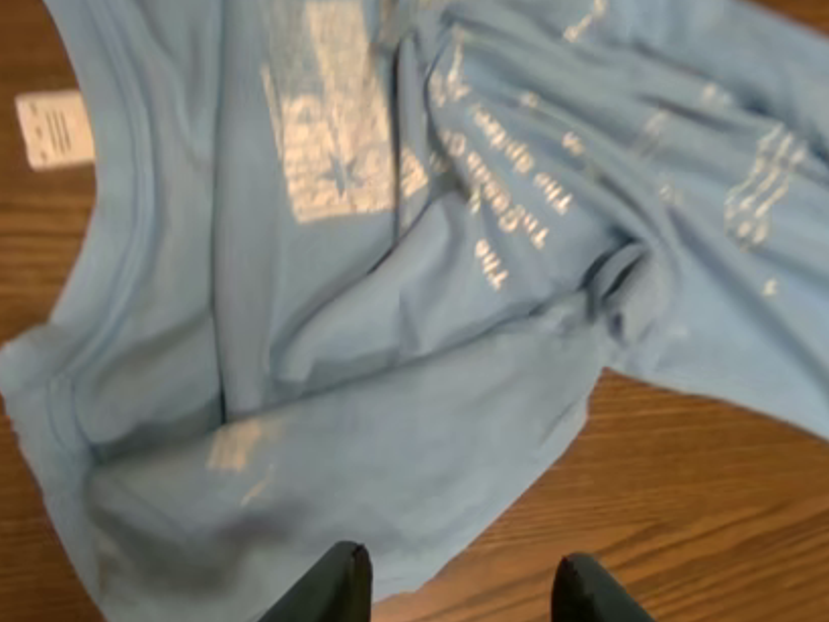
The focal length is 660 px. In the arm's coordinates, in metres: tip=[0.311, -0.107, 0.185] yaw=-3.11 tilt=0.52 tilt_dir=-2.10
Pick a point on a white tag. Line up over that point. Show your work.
White tag: pixel (55, 136)
Where the gripper would land: (333, 414)
Offset right in the image ≈ -0.104 m
Offset up in the image ≈ 0.106 m
Image right, in the arm's axes = (cos(yaw), sin(yaw)) = (cos(-3.11), sin(-3.11)) = (-1.000, -0.032)
Image up, in the arm's axes = (-sin(yaw), cos(yaw)) = (0.032, -1.000)
Move = offset right × image right + offset up × image up = -0.104 × (-1.000, -0.032) + 0.106 × (0.032, -1.000) = (0.107, -0.103) m
Target = tip + move = (0.311, -0.107) + (0.107, -0.103) = (0.418, -0.210) m
Length of the move = √(0.107² + (-0.103)²) = 0.149 m
Lined up before the move (within 0.02 m)? 0.149 ≥ 0.02, so no
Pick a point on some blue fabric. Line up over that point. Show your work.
Blue fabric: pixel (475, 189)
Where the gripper would land: (333, 414)
Offset right in the image ≈ 0.061 m
Offset up in the image ≈ 0.098 m
Image right, in the arm's axes = (cos(yaw), sin(yaw)) = (cos(-3.11), sin(-3.11)) = (-1.000, -0.032)
Image up, in the arm's axes = (-sin(yaw), cos(yaw)) = (0.032, -1.000)
Move = offset right × image right + offset up × image up = 0.061 × (-1.000, -0.032) + 0.098 × (0.032, -1.000) = (-0.058, -0.100) m
Target = tip + move = (0.311, -0.107) + (-0.058, -0.100) = (0.253, -0.207) m
Length of the move = √((-0.058)² + (-0.100)²) = 0.116 m
Lined up before the move (within 0.02 m)? 0.116 ≥ 0.02, so no
